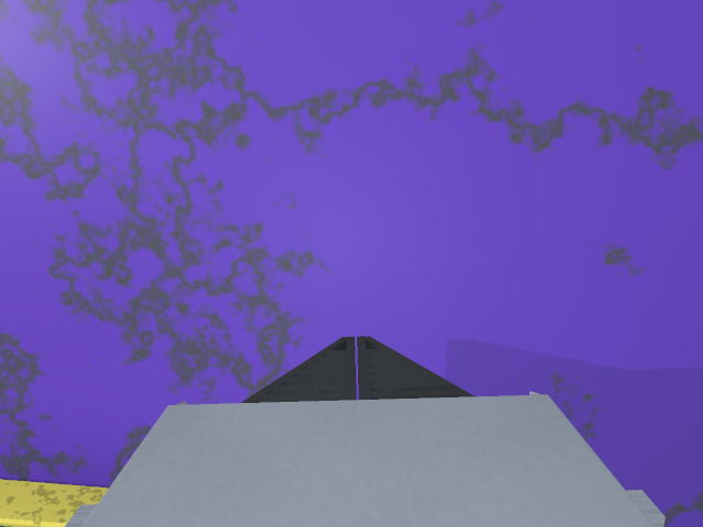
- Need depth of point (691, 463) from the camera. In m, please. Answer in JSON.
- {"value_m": 0.169}
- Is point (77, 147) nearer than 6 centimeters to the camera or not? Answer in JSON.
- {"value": false}
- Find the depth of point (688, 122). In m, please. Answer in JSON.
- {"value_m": 0.134}
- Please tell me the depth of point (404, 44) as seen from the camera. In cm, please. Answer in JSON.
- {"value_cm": 12.7}
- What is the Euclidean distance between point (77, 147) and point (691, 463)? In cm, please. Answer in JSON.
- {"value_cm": 25.7}
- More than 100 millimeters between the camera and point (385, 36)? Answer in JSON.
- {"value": true}
